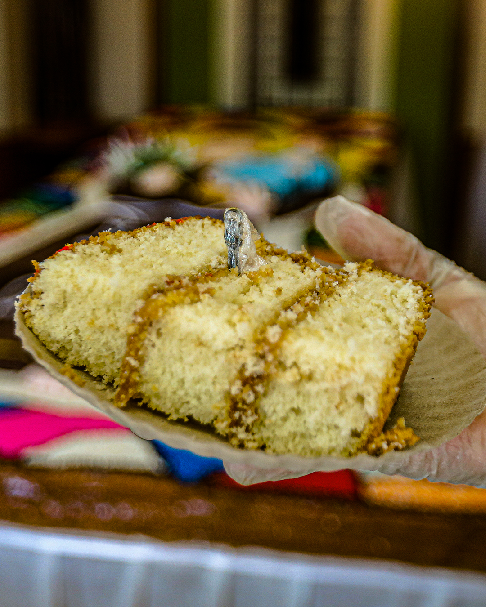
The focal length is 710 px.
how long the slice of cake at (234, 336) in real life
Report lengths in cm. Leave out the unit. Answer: 11.5
